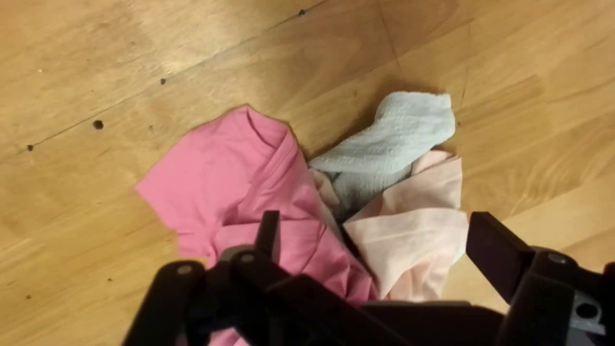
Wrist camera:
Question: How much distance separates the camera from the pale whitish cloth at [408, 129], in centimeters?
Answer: Roughly 31.8 centimeters from the viewpoint.

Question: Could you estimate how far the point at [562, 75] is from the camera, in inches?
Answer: Close to 14.4 inches.

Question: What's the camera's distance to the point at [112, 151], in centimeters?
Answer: Somewhere near 35.1 centimeters.

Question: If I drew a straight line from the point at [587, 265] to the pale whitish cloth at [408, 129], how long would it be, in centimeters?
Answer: 34.9 centimeters

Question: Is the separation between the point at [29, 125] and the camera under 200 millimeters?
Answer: No

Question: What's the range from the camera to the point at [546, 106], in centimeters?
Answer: I'd say 37.7 centimeters.

